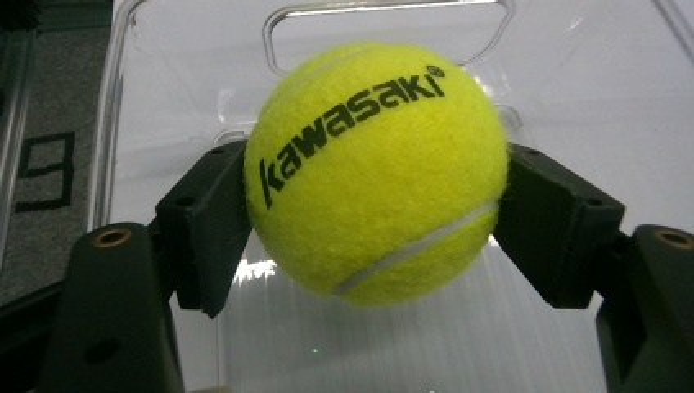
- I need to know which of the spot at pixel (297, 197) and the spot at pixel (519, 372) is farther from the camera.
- The spot at pixel (519, 372).
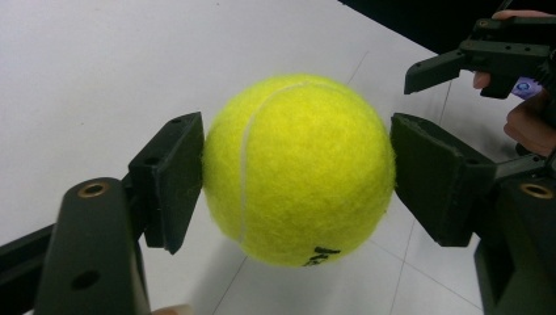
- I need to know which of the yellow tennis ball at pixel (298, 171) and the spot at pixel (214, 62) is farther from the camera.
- The spot at pixel (214, 62).
